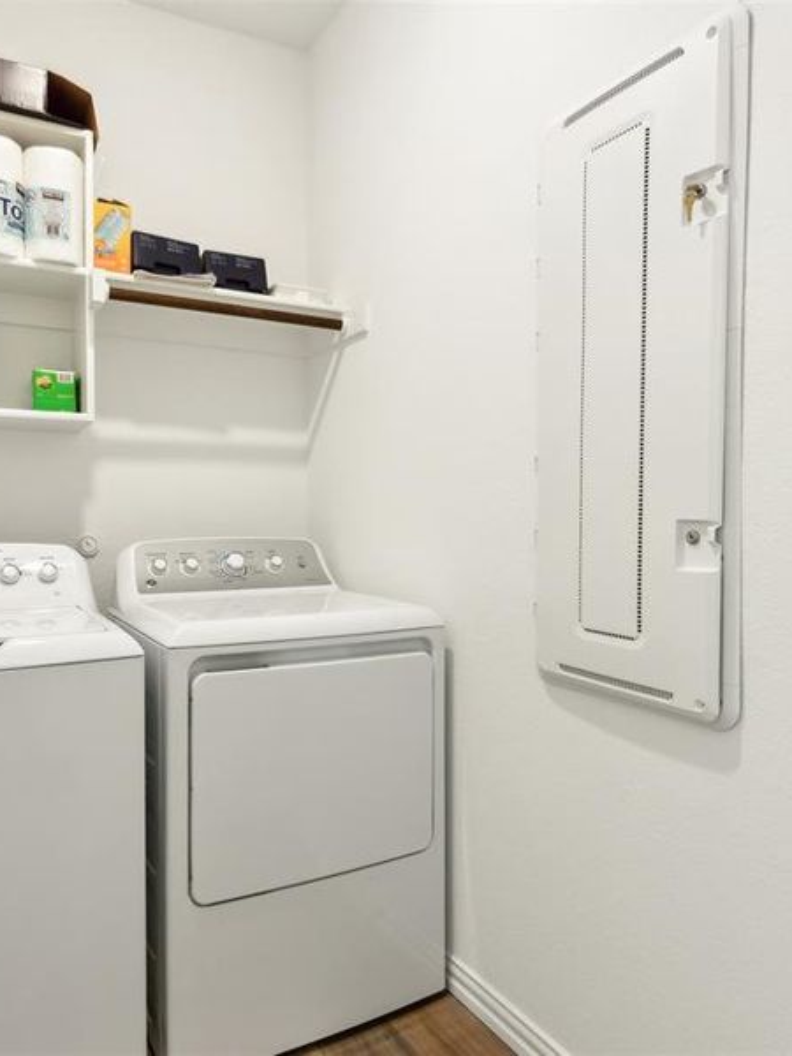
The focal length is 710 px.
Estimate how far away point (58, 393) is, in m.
1.871
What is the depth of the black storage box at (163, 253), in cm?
194.2
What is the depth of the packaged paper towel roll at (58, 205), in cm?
171.8
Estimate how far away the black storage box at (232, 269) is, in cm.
203.3
